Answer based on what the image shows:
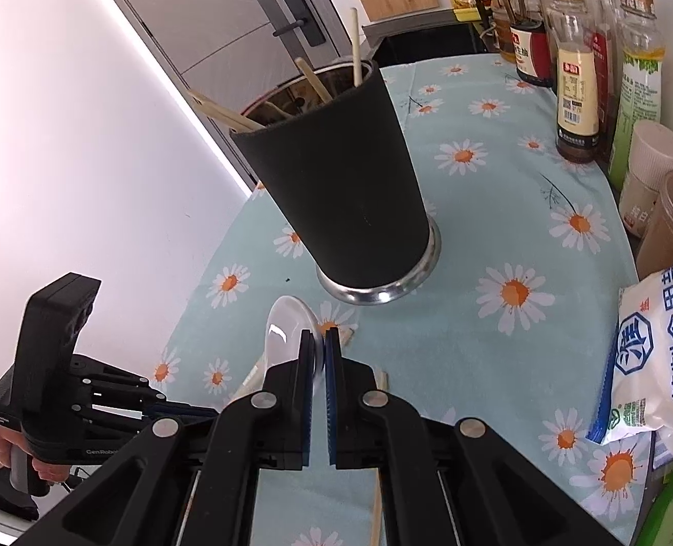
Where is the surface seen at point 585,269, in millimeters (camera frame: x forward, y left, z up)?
(192, -198, 0)

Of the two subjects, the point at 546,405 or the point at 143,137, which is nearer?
the point at 546,405

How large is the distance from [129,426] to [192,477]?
139 millimetres

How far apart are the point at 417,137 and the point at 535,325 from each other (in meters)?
0.288

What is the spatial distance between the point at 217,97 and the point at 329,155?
1504 millimetres

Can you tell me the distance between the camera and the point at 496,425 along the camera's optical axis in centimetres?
16.5

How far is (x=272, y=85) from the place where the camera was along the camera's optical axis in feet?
3.927

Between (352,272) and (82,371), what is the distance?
0.772 feet

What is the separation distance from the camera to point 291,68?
1.109 metres

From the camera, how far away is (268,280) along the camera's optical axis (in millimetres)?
324

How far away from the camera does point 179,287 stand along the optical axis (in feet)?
4.858

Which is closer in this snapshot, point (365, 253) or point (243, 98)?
point (365, 253)

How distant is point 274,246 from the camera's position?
1.160 ft

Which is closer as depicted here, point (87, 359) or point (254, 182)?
point (87, 359)

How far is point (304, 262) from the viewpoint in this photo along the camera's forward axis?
1.049 ft

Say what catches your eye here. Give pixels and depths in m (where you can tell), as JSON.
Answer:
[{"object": "salt bag", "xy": [668, 347]}, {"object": "cup", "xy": [335, 188], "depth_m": 0.180}]

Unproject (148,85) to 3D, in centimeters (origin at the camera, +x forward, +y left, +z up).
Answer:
(114.7, 92.3, 93.1)

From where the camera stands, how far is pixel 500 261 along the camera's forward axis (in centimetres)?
23.2
